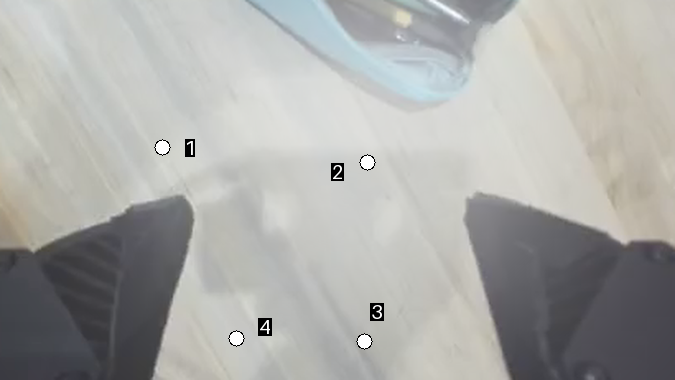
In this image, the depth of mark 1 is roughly 42.8 centimeters.
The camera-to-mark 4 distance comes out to 45.1 centimeters.
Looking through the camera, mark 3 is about 46.1 centimeters away.
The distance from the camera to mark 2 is 44.4 centimeters.
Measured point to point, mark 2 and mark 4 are 16.4 centimeters apart.
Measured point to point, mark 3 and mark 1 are 20.9 centimeters apart.
